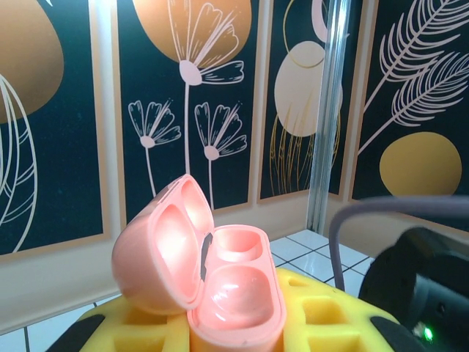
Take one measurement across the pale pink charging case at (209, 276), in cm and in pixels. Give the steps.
Physical size ≈ 3.8 cm
Endpoints: (134, 218), (281, 332)
Apparent size = √((281 − 134)² + (332 − 218)²) = 186 px
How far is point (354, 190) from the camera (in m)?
0.82
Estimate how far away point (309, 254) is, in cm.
72.1
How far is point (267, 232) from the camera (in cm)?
81.4
